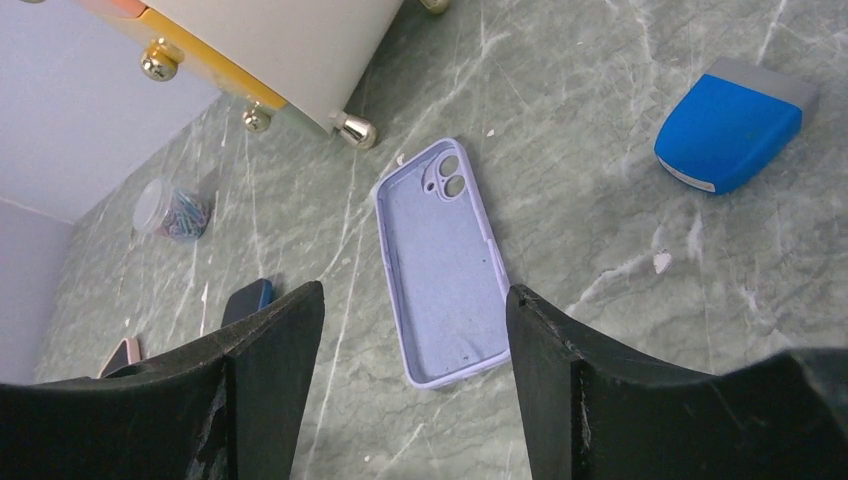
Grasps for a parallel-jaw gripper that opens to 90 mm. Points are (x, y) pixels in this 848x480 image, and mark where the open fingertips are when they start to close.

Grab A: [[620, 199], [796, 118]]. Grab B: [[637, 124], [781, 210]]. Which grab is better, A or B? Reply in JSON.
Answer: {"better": "B", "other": "finger_hits_object"}

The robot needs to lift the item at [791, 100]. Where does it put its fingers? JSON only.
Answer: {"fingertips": [[668, 203], [789, 68]]}

